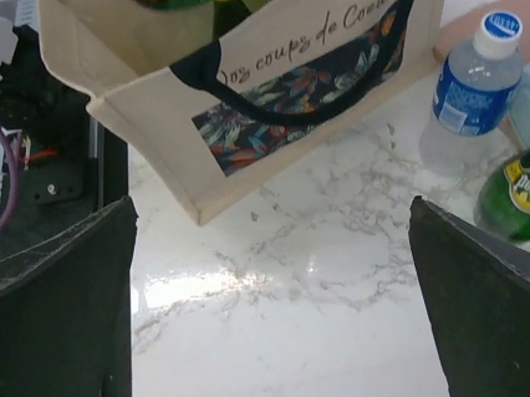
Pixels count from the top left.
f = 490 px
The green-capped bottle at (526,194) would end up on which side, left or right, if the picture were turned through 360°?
Right

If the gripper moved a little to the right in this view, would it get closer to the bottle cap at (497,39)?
Yes

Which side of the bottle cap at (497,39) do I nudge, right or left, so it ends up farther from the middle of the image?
Left

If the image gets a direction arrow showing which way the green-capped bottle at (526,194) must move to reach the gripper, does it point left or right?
Left

